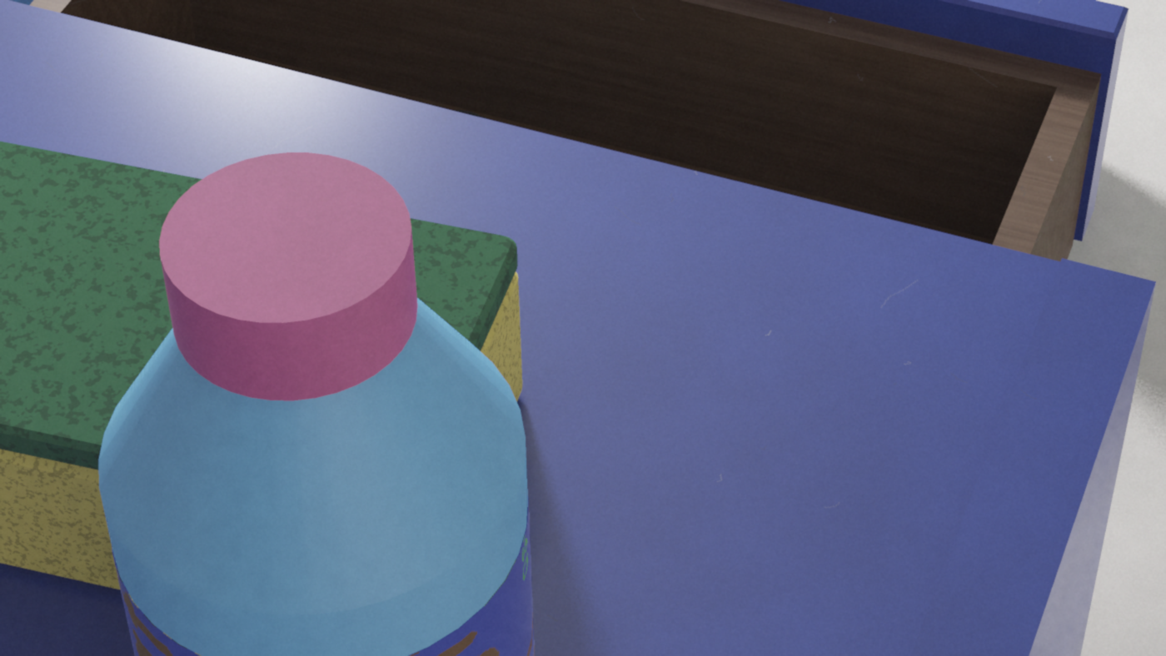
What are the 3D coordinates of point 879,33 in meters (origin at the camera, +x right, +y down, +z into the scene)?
(0.067, -0.066, 0.579)

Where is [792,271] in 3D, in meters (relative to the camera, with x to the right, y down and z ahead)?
(0.039, -0.010, 0.480)

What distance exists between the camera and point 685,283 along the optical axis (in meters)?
0.478

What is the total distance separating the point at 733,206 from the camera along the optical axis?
0.493 m

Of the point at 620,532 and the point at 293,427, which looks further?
the point at 620,532

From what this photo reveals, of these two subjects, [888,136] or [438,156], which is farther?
[888,136]

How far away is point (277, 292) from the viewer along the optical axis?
29.9cm

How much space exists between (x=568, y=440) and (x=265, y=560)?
14.3cm

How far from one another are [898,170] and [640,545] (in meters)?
0.192

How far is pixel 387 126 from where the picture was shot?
0.511m

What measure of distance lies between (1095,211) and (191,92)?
13.24 inches

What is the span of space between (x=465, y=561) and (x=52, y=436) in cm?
10.7

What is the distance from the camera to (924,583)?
0.426 meters

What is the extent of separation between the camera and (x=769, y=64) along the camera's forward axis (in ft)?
1.942

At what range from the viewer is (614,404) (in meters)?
0.456

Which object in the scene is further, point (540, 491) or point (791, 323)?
point (791, 323)

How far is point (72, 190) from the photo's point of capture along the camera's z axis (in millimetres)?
443
